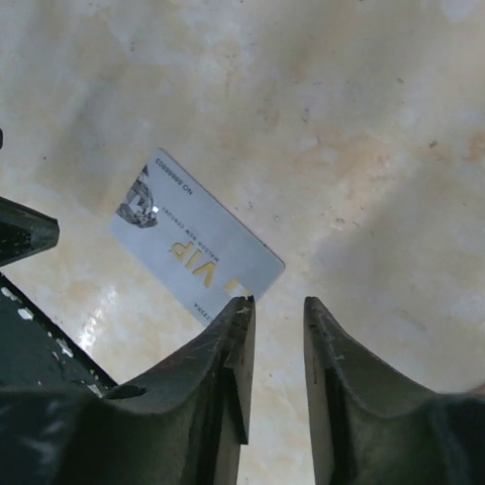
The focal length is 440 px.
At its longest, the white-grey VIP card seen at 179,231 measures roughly 0.08 metres.
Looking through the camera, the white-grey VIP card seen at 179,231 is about 0.21 metres away.
